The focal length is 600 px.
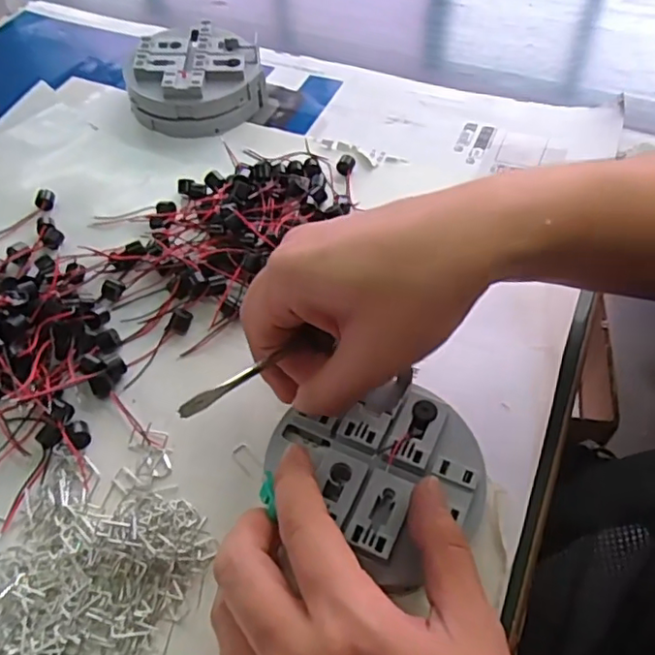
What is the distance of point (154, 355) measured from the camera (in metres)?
0.344

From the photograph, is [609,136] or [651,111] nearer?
[609,136]

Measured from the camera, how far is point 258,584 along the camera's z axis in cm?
21.4

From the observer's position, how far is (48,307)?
1.118ft

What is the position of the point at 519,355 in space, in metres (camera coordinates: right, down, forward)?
(0.107, 0.015, 0.335)

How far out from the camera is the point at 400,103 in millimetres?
482

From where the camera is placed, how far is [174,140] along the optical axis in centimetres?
46.2

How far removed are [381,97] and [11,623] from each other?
1.396ft

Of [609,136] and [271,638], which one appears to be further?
[609,136]

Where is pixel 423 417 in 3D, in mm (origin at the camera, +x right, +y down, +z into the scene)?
(47, 44, 292)

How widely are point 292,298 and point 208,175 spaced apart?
0.194m

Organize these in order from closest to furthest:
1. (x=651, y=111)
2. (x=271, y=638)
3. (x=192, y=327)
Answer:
(x=271, y=638) < (x=192, y=327) < (x=651, y=111)

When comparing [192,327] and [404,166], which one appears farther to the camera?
[404,166]

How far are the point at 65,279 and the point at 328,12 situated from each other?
0.907m

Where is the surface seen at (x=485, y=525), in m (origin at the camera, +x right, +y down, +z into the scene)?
(0.074, 0.092, 0.280)

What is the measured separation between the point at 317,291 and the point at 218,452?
0.116 m

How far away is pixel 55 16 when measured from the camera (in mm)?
587

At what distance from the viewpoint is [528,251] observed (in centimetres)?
23.6

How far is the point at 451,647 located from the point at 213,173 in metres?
0.316

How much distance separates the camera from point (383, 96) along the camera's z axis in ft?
1.595

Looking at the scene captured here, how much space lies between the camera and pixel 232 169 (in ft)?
1.395

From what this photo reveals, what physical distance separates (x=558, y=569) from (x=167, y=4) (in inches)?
47.92

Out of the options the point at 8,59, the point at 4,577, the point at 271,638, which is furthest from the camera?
the point at 8,59
